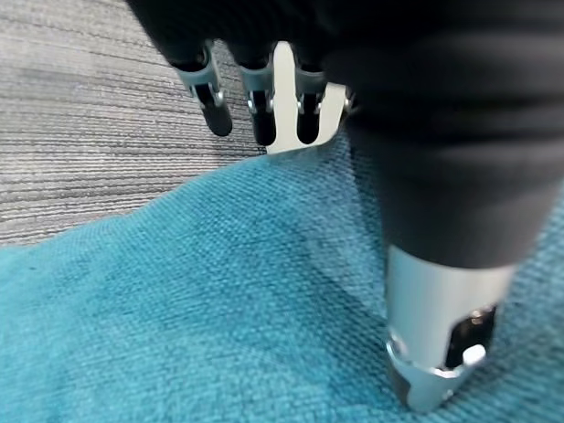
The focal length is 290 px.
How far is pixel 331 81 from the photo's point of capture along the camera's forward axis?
0.06 m

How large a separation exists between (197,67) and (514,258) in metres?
0.12

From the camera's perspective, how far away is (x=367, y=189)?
0.311 feet

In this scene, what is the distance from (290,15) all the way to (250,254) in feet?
0.23

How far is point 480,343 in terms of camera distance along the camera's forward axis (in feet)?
0.19

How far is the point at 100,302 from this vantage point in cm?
11.4

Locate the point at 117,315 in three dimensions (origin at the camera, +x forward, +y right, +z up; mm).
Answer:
(107, -61, -39)

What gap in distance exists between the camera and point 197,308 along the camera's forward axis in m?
0.10

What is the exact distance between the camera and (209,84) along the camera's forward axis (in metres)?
0.14

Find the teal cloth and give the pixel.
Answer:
(194, 323)

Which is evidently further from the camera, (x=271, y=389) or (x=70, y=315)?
(x=70, y=315)

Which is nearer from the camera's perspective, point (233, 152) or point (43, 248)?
point (43, 248)

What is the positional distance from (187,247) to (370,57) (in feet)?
0.30

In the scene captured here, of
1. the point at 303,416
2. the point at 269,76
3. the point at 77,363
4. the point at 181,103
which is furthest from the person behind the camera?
the point at 181,103

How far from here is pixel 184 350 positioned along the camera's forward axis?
0.297ft

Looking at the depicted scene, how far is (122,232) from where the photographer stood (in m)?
0.13

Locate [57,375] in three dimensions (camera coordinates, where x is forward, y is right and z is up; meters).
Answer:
(0.099, -0.078, -0.058)

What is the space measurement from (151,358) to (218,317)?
0.082 ft
